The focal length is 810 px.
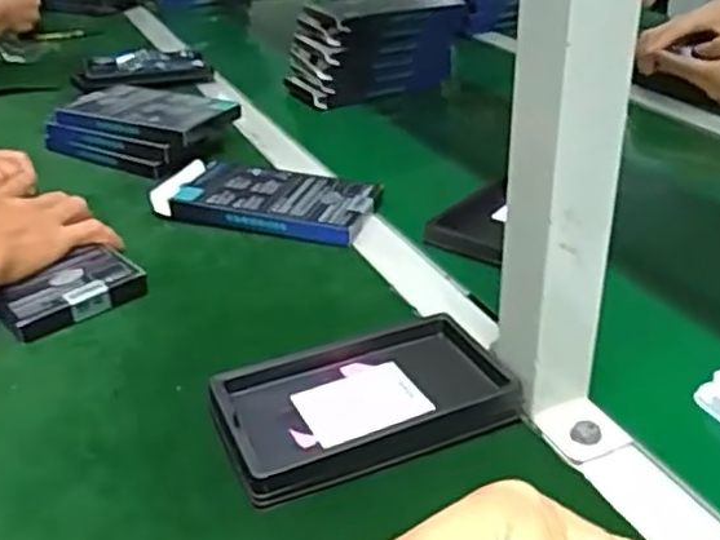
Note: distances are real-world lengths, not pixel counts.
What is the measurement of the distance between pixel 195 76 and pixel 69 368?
0.626m

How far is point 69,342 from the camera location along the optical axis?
556 mm

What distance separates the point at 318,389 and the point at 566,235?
0.171m

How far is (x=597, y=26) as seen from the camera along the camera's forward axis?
0.365 metres

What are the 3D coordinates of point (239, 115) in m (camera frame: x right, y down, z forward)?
(-0.126, -0.163, 0.853)

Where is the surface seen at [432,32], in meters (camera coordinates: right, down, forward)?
(0.089, -0.290, 0.991)

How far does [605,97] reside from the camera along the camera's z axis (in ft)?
1.258

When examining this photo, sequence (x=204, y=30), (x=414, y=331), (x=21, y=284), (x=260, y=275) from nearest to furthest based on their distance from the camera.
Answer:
(x=414, y=331) → (x=21, y=284) → (x=260, y=275) → (x=204, y=30)

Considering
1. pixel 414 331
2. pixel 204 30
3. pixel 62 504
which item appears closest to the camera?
pixel 62 504

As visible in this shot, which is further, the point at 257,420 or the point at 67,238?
the point at 67,238

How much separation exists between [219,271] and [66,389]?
170mm

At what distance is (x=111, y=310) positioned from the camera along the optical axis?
584mm

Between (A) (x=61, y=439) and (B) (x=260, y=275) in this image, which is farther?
(B) (x=260, y=275)

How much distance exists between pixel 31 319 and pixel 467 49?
897 mm

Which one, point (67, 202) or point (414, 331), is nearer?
point (414, 331)

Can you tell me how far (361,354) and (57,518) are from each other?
19.5 centimetres

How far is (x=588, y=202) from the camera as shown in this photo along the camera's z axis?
1.336 feet

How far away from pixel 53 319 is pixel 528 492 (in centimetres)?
39.9

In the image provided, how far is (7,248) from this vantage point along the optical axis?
0.557 m

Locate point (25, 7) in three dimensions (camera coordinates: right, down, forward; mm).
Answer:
(-507, -399, 1229)

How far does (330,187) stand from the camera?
72.3 cm

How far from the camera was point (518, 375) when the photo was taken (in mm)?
461

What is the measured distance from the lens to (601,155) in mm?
397
